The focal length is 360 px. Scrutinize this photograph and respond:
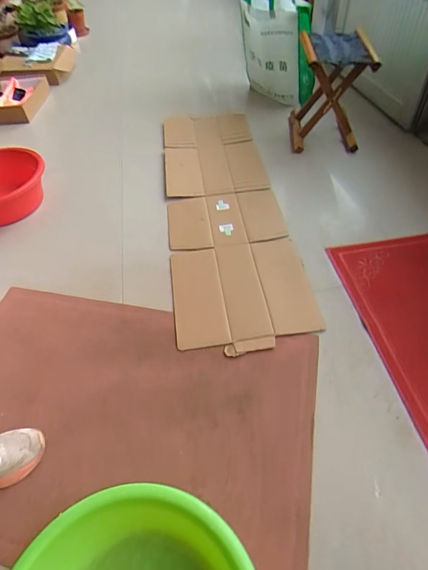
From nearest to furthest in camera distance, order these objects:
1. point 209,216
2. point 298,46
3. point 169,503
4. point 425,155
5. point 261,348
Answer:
1. point 169,503
2. point 261,348
3. point 209,216
4. point 425,155
5. point 298,46

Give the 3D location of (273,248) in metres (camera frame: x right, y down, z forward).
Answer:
(0.176, -0.110, 1.069)

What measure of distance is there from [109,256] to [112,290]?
0.418ft

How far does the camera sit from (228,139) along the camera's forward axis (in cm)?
149.4

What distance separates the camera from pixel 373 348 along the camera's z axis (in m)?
0.83

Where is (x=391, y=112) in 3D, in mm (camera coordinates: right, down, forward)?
(679, -658, 1376)

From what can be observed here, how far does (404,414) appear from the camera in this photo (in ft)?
2.44

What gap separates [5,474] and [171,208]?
2.783ft

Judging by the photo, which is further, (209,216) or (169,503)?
(209,216)

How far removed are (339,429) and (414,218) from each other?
811 mm

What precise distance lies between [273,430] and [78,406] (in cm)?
42.6

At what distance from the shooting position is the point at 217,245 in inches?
42.65

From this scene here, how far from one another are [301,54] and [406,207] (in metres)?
0.74

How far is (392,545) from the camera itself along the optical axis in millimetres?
629

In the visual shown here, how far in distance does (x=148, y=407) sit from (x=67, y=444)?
18.0 centimetres

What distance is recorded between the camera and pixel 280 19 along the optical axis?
4.408ft

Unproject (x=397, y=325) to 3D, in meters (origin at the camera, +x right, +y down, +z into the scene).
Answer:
(0.453, 0.101, 0.891)

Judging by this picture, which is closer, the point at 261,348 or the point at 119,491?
the point at 119,491

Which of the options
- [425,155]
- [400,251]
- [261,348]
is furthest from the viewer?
[425,155]

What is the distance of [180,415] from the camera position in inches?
30.15

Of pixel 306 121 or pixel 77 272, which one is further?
pixel 306 121

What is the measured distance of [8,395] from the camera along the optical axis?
2.706ft

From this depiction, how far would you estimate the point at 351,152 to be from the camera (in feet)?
4.46
